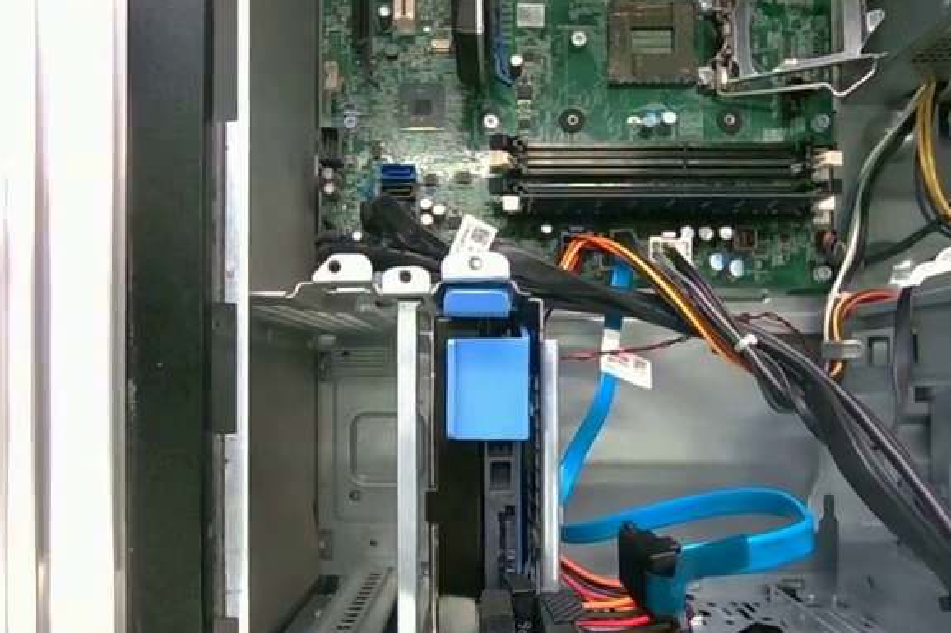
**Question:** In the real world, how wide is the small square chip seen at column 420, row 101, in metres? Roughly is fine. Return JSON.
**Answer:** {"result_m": 0.02}

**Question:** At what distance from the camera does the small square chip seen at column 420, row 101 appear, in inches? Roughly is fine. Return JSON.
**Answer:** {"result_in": 12}

